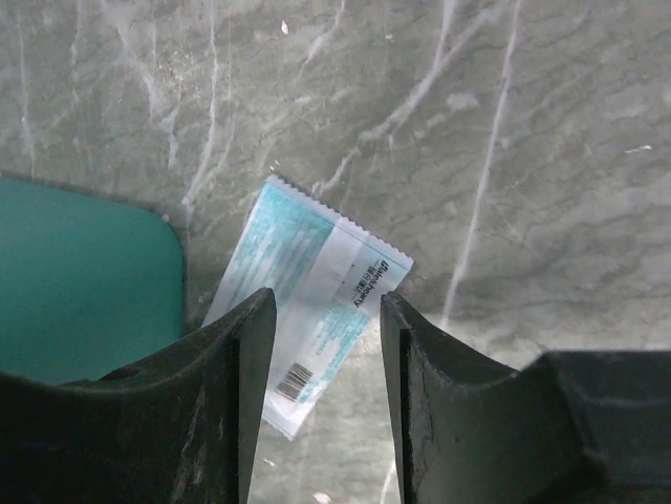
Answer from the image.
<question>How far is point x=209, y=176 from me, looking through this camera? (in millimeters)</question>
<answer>roughly 157 millimeters</answer>
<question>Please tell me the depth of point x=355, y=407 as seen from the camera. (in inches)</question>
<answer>roughly 6.8 inches</answer>
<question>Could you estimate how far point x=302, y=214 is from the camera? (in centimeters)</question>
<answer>roughly 15.1 centimeters</answer>
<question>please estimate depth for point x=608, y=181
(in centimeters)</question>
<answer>roughly 12.4 centimeters</answer>
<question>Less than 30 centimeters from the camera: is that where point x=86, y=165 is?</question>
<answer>yes</answer>
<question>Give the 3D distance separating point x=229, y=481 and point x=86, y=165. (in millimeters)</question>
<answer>roughly 141 millimeters</answer>
